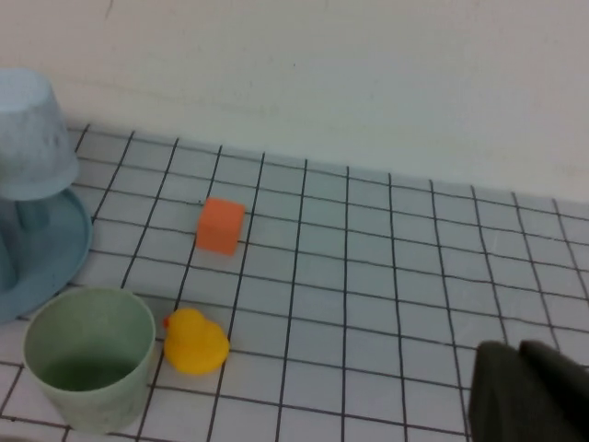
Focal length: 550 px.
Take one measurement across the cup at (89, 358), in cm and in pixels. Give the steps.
Physical size ≈ 7.5 cm
Endpoints: (23, 347), (149, 368)
Apparent size = √((149 - 23)² + (368 - 347)²) = 128 px
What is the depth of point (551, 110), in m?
0.563
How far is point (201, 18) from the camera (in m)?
0.517
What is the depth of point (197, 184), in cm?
56.7
